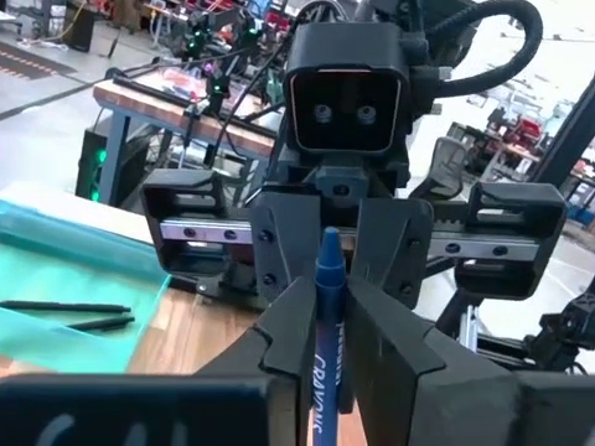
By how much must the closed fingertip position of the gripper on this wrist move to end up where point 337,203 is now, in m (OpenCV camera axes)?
(0.009, -0.029, 0.086)

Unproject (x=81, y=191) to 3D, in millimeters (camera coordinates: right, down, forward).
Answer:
(-1081, -158, 2000)

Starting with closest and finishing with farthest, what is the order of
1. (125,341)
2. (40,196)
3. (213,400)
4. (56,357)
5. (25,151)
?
(213,400) → (56,357) → (125,341) → (40,196) → (25,151)

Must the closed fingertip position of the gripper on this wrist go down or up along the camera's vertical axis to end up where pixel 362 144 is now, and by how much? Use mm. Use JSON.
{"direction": "up", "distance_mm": 59}

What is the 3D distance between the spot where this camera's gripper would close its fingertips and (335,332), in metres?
0.010

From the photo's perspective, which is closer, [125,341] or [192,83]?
[125,341]

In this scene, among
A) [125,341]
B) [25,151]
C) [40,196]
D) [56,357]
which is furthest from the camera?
[25,151]

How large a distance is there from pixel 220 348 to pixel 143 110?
125.8cm

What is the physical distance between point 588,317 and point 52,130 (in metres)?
3.271

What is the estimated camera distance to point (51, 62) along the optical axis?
428.8cm

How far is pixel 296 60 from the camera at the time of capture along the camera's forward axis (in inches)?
6.69

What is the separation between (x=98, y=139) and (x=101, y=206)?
4.477 ft

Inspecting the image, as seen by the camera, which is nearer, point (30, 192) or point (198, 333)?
point (198, 333)

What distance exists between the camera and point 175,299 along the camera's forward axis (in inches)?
22.64

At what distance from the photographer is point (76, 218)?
653 mm

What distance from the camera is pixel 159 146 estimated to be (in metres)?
2.692

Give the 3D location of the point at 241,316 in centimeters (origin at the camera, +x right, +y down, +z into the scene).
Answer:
(-8.3, 13.8, 59.2)

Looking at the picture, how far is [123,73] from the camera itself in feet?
5.527

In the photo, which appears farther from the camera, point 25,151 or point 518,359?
point 25,151

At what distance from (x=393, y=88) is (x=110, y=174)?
5.417 feet

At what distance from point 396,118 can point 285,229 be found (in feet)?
0.237

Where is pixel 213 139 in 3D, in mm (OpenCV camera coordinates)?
(-327, -327, 1574)

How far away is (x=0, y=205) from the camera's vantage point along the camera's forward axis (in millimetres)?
533

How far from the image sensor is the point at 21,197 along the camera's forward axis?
0.650 meters

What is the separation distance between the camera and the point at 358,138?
19.5 cm

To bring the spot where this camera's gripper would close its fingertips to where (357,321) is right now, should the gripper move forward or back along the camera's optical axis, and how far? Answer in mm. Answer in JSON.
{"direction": "back", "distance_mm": 18}

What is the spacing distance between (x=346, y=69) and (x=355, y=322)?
11.5 cm
